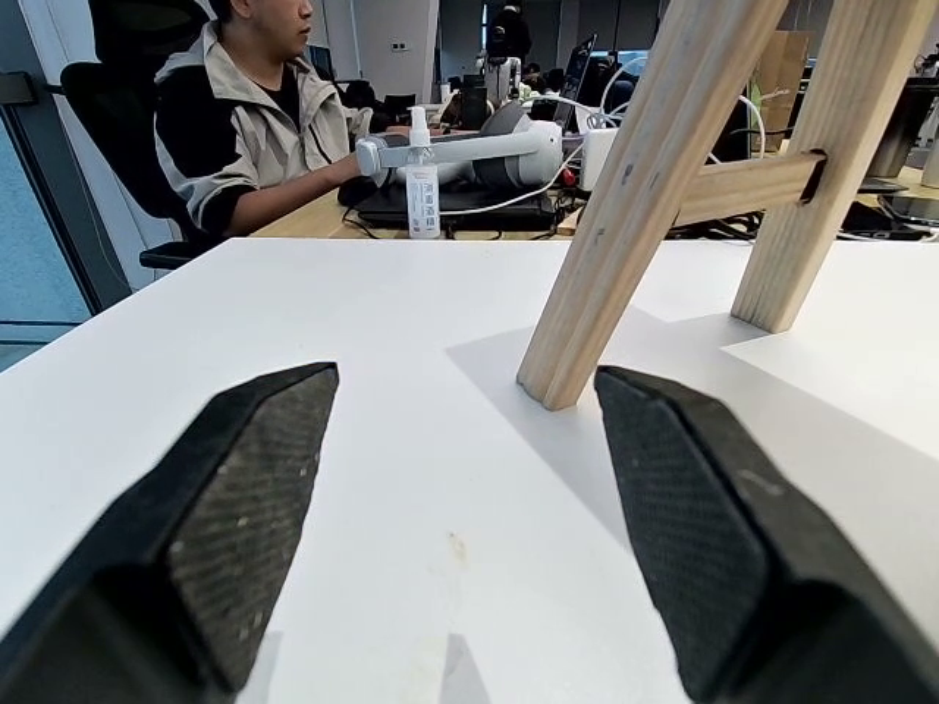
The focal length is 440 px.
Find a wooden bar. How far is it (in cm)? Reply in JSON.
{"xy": [709, 44], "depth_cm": 15.7}
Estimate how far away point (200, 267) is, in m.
0.445
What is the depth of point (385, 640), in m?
0.139
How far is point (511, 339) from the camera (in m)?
0.305
